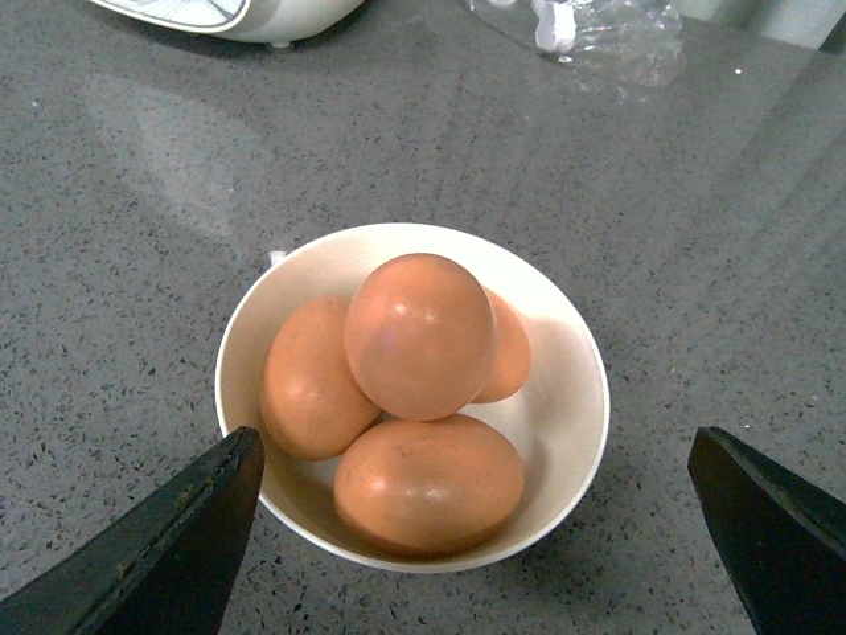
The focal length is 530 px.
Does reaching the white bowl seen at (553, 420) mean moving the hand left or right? Right.
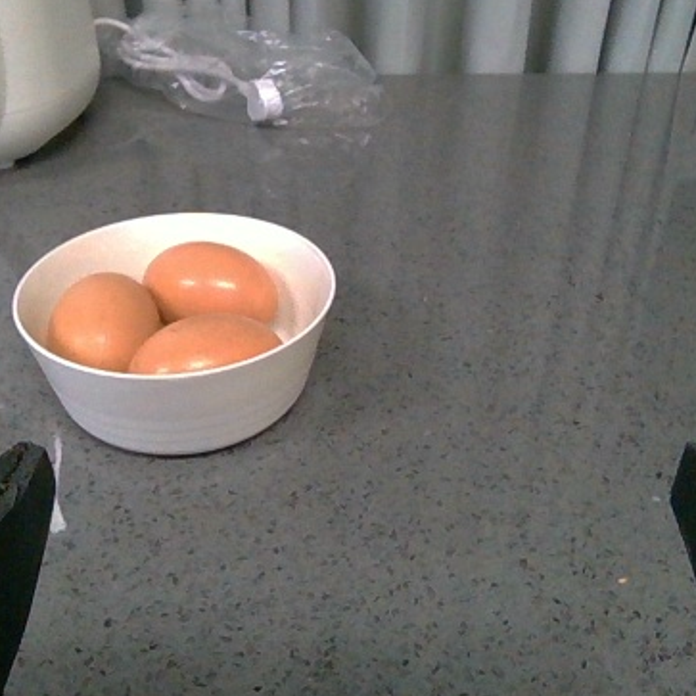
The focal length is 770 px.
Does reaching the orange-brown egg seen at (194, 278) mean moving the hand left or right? Left.
